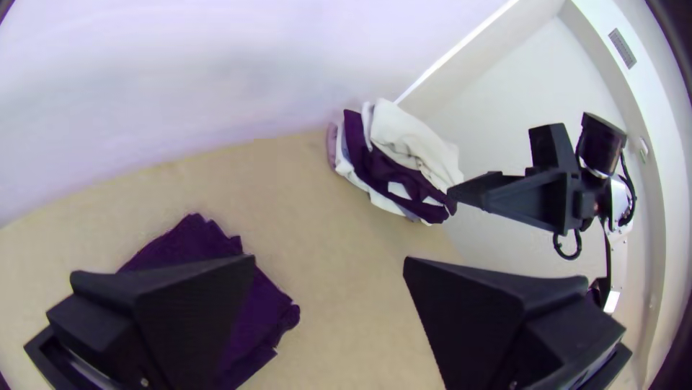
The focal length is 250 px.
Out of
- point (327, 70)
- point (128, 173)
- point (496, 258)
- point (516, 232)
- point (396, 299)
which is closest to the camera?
point (128, 173)

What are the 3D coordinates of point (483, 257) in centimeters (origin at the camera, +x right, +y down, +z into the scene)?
(110.9, 41.3, 150.4)

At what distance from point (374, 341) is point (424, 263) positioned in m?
0.377

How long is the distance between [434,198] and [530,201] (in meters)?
0.420

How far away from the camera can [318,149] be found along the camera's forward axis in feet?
1.748

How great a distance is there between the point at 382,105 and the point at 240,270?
49.8 centimetres

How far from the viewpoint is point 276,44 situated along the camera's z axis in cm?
36.3

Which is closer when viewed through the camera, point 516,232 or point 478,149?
point 516,232

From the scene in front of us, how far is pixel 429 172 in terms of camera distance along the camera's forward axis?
51.9cm

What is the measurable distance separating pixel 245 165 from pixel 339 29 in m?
0.319

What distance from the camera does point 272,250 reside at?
365mm

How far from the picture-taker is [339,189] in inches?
20.13

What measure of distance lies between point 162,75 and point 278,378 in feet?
1.516

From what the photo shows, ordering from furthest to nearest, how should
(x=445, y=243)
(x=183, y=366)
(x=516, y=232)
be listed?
(x=516, y=232) > (x=445, y=243) > (x=183, y=366)

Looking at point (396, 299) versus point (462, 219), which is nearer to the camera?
point (396, 299)

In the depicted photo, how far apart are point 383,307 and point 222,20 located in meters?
0.548

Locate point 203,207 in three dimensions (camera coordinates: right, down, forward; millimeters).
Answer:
(-183, 11, 331)

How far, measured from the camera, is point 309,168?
0.489 meters

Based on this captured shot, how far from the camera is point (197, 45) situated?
26.9 centimetres

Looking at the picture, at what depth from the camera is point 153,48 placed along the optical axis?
22.0 cm

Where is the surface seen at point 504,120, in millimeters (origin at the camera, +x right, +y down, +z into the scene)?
(1184, -536, 1310)

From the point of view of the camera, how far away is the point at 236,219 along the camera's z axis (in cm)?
35.5

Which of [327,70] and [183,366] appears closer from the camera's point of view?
[183,366]
